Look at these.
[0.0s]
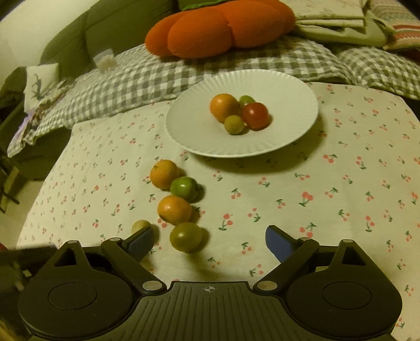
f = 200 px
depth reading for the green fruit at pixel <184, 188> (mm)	208
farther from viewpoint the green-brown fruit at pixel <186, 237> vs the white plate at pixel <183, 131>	white plate
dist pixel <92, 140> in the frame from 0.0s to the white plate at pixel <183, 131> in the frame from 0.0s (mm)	267
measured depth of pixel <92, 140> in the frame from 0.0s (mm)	381
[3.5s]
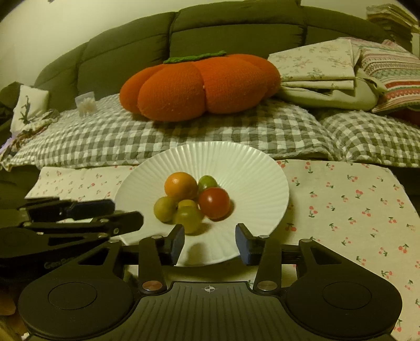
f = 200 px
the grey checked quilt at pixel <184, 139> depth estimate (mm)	336
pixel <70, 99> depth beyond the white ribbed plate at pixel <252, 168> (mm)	576
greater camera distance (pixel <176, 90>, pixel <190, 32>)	pixel <190, 32>
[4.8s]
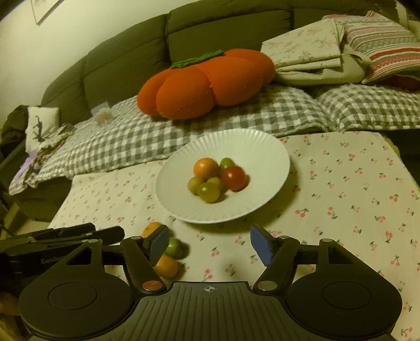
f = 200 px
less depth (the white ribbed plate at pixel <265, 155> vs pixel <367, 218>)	pixel <367, 218>
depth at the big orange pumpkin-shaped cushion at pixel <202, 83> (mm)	351
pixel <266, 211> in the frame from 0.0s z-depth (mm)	187
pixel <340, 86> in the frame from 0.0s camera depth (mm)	253
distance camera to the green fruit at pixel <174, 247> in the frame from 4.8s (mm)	232
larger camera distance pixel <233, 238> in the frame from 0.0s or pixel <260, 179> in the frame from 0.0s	pixel <260, 179> in the frame from 0.0s
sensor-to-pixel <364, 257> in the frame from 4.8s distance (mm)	161
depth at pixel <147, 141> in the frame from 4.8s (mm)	429
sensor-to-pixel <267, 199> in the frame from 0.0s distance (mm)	195
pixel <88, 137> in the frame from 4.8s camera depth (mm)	537
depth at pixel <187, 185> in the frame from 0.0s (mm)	208
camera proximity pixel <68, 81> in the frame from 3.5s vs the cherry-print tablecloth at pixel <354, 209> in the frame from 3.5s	cherry-print tablecloth at pixel <354, 209> in the frame from 3.5s
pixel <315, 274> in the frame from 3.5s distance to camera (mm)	58
